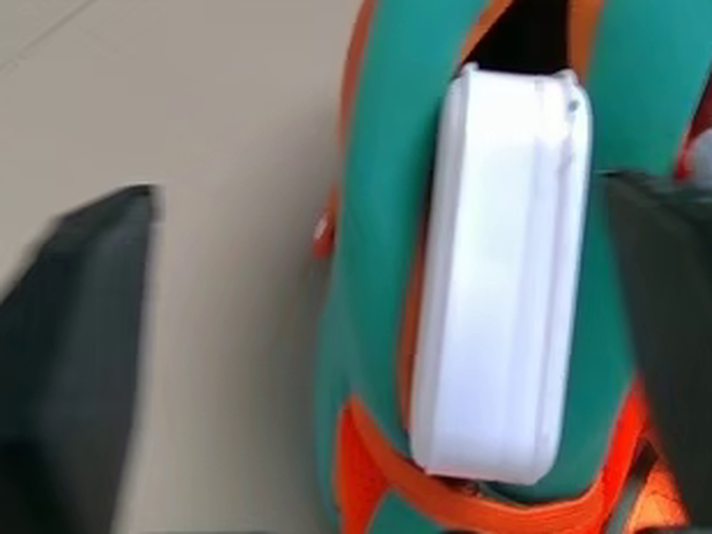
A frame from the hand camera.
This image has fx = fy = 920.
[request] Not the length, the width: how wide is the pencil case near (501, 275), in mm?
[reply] About 30mm.
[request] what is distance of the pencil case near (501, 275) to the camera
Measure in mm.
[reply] About 183mm.
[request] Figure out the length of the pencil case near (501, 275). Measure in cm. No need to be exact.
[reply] About 9cm.
